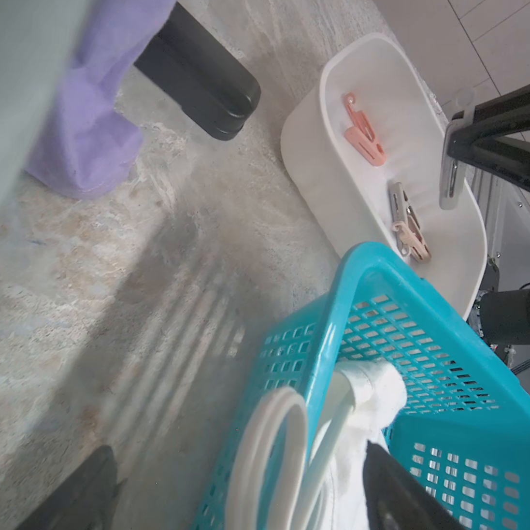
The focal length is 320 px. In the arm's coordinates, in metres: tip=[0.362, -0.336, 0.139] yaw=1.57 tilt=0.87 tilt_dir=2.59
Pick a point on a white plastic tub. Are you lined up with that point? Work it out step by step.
White plastic tub: pixel (340, 185)
Where the gripper would land if it went straight down: (137, 403)
Offset right in the image ≈ 0.135 m
Offset up in the image ≈ 0.149 m
Image right, in the arm's axes = (cos(yaw), sin(yaw)) = (cos(1.57), sin(1.57)) = (0.001, 1.000)
Image up, in the arm's axes = (-sin(yaw), cos(yaw)) = (-1.000, 0.001)
Move = offset right × image right + offset up × image up = 0.135 × (0.001, 1.000) + 0.149 × (-1.000, 0.001) = (-0.149, 0.135) m
New position = tip + move = (0.362, -0.336) + (-0.149, 0.135) = (0.213, -0.201) m
Length of the move = √((-0.149)² + 0.135²) = 0.201 m
Lined up (within 0.02 m)? 0.201 ≥ 0.02, so no
